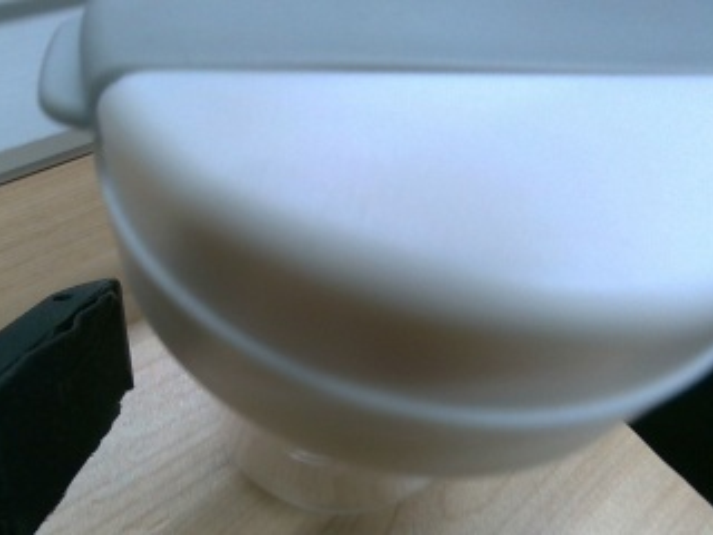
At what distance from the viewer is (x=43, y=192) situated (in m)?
0.172

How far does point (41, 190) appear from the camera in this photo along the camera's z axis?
0.564 ft

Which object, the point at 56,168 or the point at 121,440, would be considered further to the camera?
the point at 56,168

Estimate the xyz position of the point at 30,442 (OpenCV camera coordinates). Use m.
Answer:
(-0.042, 0.023, 0.059)

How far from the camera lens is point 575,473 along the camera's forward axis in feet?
0.487

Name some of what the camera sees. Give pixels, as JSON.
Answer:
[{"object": "cup", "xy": [420, 257]}]

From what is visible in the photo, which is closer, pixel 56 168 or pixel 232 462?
pixel 232 462

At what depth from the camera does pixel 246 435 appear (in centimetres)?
13.6

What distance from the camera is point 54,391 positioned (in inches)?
2.50

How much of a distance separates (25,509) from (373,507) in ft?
0.309

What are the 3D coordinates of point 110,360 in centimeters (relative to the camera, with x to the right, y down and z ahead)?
(-4.1, 1.5, 7.6)

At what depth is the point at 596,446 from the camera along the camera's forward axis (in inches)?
6.08

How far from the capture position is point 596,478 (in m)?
0.149

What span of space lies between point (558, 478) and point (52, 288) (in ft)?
0.551

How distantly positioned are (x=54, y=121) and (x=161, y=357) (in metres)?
0.099

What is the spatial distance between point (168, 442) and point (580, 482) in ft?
0.393

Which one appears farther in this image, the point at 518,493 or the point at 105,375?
the point at 518,493

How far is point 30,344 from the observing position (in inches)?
2.42
